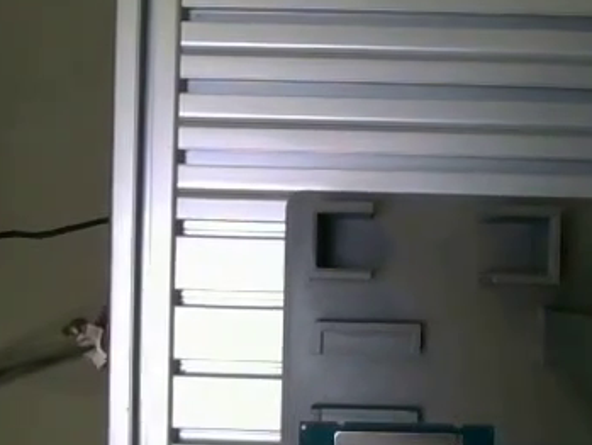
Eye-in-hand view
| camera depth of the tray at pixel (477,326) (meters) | 0.36 |
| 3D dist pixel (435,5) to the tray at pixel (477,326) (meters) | 0.18 |
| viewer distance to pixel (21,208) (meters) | 1.28 |
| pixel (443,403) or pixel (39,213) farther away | pixel (39,213) |
